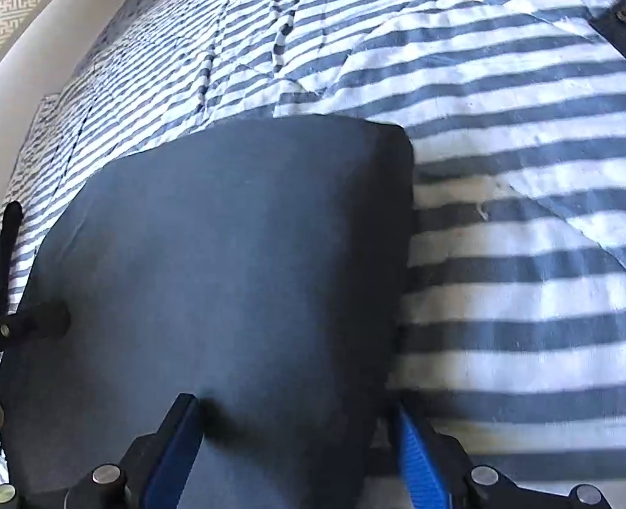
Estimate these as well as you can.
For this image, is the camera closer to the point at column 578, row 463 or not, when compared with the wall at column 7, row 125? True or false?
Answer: True.
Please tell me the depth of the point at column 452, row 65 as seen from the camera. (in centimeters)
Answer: 14.4 cm.
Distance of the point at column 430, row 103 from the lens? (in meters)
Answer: 0.143 m.
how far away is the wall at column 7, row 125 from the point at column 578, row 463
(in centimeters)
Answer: 97.6 cm.
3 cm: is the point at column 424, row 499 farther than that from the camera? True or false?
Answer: True.
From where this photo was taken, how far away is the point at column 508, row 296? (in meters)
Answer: 0.103 m.
